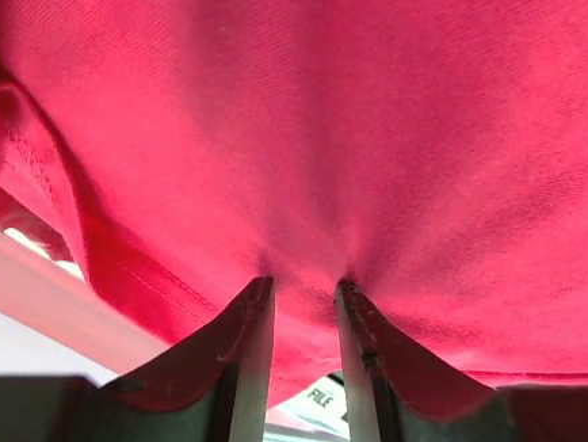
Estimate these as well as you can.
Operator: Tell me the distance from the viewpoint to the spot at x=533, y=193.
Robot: 9.4 centimetres
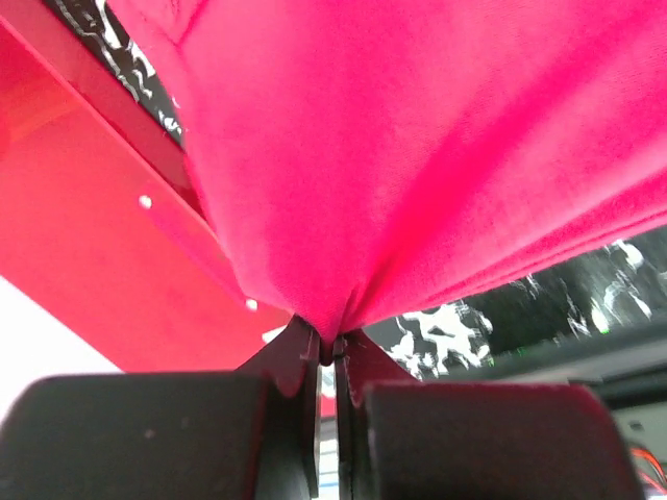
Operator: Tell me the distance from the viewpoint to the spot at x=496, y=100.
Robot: 14.8 centimetres
